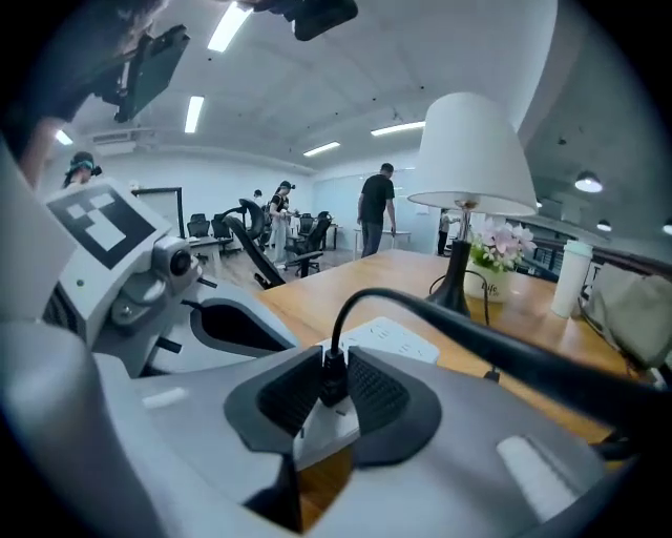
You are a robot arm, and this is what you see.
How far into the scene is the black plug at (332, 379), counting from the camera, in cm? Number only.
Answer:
9.8
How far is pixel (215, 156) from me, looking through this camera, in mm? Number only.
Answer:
3105
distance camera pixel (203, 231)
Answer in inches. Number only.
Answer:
109.0
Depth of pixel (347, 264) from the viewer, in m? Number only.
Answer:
0.568
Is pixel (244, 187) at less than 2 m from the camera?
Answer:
no
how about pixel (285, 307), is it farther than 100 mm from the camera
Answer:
yes
